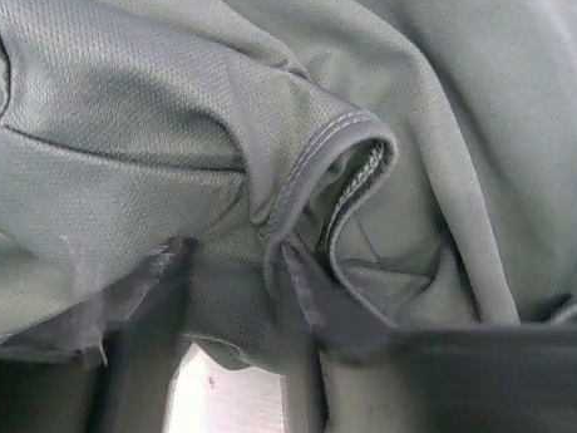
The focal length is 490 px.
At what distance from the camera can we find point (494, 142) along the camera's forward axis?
0.552ft

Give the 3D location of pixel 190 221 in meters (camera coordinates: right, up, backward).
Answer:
(-0.029, -0.001, -0.145)

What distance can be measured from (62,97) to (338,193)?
3.45 inches

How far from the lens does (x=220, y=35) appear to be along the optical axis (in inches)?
6.09

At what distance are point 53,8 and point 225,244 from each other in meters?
0.083

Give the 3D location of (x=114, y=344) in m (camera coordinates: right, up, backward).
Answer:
(-0.028, -0.021, -0.078)

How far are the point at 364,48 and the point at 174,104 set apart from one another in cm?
6.8

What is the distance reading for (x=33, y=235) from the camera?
0.139 metres

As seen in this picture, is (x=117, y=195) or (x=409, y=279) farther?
(x=409, y=279)

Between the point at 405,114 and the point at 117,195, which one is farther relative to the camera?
the point at 405,114

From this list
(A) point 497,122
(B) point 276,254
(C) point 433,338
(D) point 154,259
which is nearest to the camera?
(C) point 433,338

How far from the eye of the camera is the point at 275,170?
0.147 meters

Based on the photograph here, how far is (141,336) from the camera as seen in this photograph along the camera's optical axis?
0.314 ft

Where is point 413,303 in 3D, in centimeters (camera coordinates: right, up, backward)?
(4.2, -2.9, -17.0)

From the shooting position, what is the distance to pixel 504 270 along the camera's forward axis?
0.587ft

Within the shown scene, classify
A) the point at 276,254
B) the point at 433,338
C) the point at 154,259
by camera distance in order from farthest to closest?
the point at 276,254 > the point at 154,259 > the point at 433,338

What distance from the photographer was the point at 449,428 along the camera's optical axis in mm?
35

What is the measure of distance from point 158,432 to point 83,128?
8.1 cm

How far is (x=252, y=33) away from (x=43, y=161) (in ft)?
0.249

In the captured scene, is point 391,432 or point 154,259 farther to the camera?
point 154,259

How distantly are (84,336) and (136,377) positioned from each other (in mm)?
23

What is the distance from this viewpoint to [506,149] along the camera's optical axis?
0.550 feet

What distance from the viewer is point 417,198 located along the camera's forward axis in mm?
174
